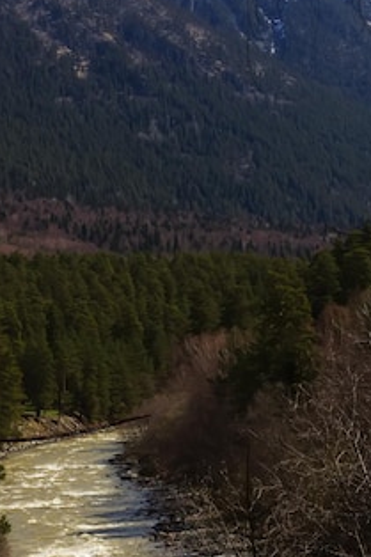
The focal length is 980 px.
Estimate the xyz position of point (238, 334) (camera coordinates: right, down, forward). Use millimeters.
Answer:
(2878, 2998, 53623)

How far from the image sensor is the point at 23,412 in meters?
63.7

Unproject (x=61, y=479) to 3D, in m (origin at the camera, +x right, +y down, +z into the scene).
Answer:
(-5.37, 8.64, 42.93)

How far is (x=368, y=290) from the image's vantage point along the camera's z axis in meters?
39.2

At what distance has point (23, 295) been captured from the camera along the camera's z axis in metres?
76.0

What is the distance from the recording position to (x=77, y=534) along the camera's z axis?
3184 centimetres

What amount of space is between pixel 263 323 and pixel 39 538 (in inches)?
468

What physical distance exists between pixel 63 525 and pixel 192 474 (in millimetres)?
7359

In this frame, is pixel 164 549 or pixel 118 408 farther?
pixel 118 408

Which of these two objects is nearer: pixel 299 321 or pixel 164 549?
pixel 164 549

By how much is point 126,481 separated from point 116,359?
25.2 m

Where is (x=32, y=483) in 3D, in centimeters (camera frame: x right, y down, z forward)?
(-645, 860, 4199)

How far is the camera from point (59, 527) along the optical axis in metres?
32.8

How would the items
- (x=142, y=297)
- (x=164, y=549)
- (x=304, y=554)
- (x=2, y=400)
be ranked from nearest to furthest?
1. (x=304, y=554)
2. (x=164, y=549)
3. (x=2, y=400)
4. (x=142, y=297)

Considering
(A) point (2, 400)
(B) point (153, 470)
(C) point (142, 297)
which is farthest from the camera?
(C) point (142, 297)

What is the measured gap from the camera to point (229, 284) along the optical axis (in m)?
76.9

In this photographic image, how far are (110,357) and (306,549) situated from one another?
6433 cm

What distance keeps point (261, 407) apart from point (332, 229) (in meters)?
29.5

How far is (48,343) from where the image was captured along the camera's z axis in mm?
70147

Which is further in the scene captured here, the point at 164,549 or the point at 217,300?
the point at 217,300

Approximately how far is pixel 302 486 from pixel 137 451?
147 feet

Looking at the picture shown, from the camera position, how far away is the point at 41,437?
59.4 m

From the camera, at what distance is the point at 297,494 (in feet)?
12.5
